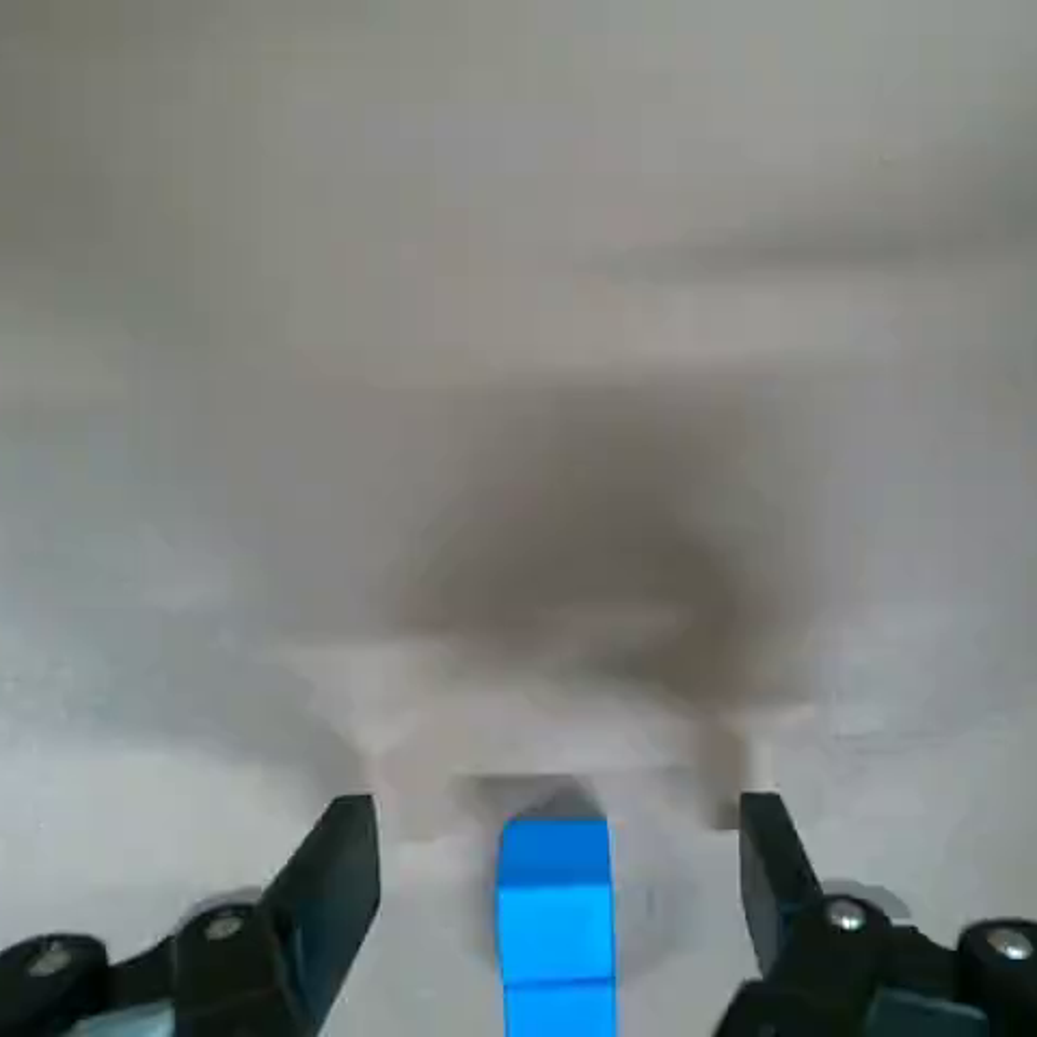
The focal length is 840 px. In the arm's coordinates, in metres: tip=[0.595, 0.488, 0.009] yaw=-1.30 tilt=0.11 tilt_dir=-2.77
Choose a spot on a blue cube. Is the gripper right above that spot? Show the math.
Blue cube: pixel (554, 904)
Where the gripper would land: (564, 815)
Error right in the picture ≈ -0.001 m
Error up in the picture ≈ -0.006 m
Picture right, in the arm's axes = (cos(yaw), sin(yaw)) = (cos(-1.30), sin(-1.30)) = (0.267, -0.964)
Picture up, in the arm's axes = (-sin(yaw), cos(yaw)) = (0.964, 0.267)
Move = error right × picture right + error up × picture up = -0.001 × (0.267, -0.964) + (-0.006) × (0.964, 0.267) = (-0.006, -0.001) m
New position = tip + move = (0.595, 0.488) + (-0.006, -0.001) = (0.589, 0.487) m
Length of the move = √((-0.006)² + (-0.001)²) = 0.006 m
Lined up (within 0.02 m)? 0.006 < 0.02, so yes
